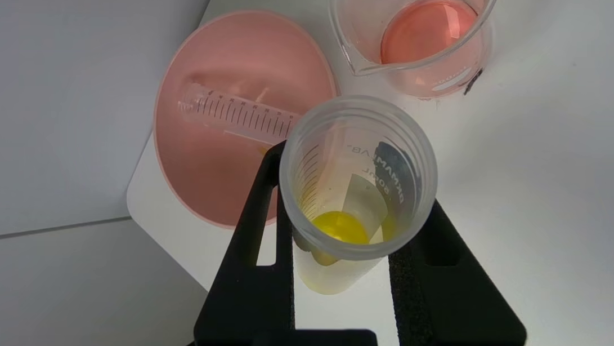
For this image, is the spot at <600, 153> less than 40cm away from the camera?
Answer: yes
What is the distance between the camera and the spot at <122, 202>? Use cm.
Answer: 39.9cm
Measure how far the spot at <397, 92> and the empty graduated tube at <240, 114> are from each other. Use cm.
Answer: 12.2cm
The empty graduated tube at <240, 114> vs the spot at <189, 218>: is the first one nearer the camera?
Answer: yes
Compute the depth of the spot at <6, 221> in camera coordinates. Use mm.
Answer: 298mm
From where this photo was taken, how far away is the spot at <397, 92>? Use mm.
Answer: 280mm
